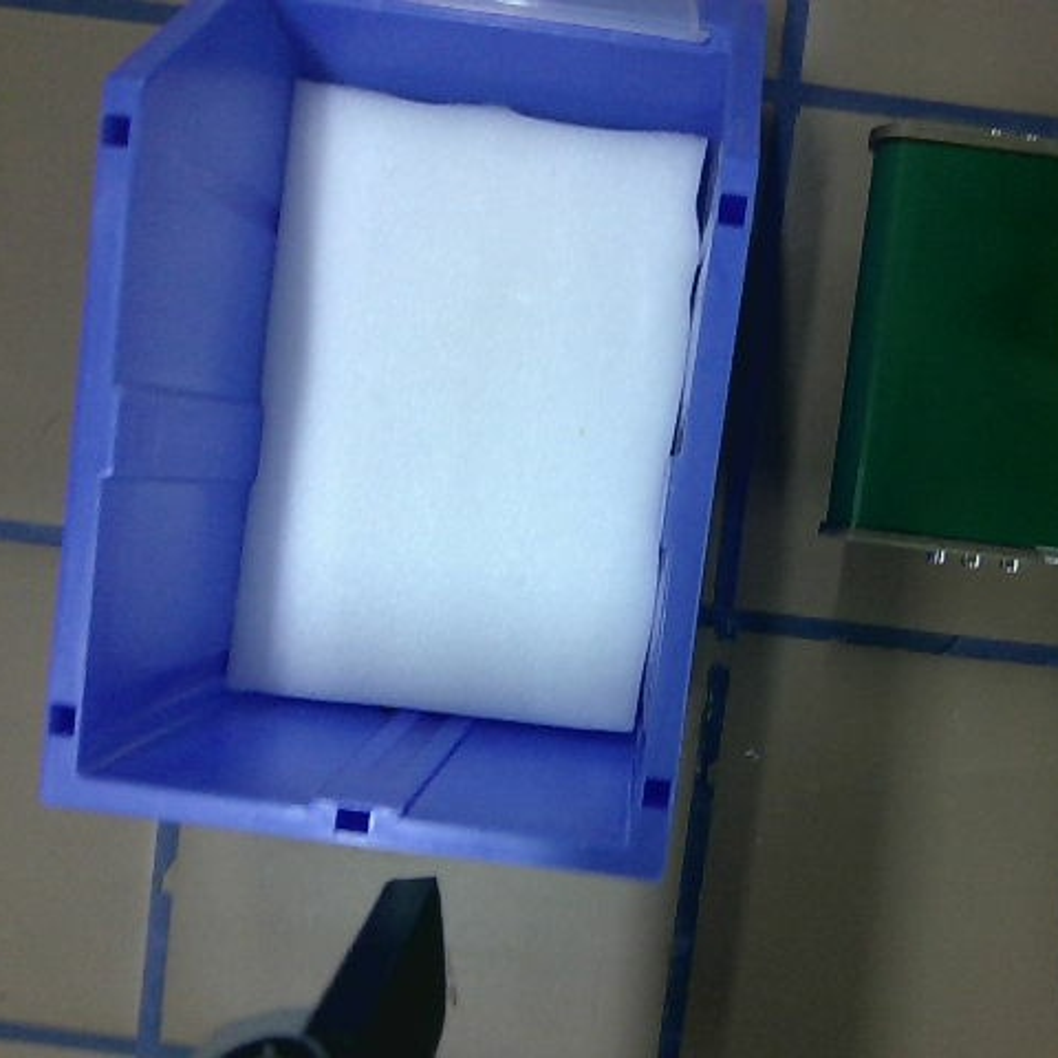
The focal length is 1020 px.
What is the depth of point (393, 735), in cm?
40.4
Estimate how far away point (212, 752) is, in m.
0.363
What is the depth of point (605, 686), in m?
0.428
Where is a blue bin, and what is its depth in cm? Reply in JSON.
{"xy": [148, 732], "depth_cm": 36.4}
